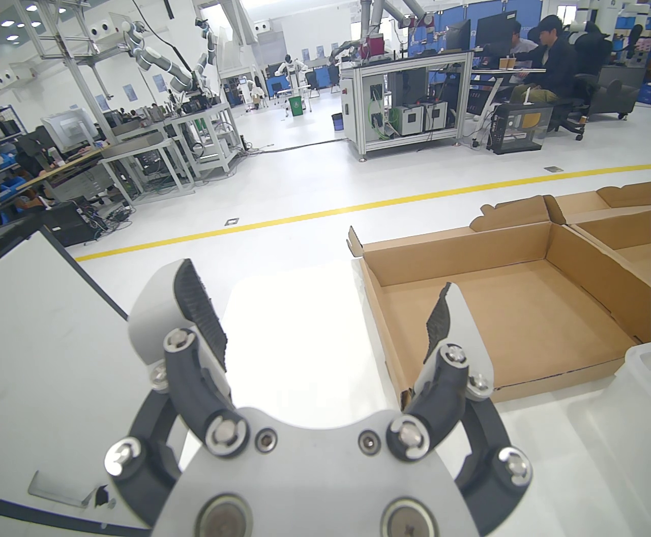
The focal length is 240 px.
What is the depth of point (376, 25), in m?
2.447
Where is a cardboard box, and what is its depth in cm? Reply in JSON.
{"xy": [559, 312], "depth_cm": 31.2}
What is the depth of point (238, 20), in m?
5.072
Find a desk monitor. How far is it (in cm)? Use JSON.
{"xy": [457, 34], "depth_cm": 232.5}
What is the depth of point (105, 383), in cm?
45.4
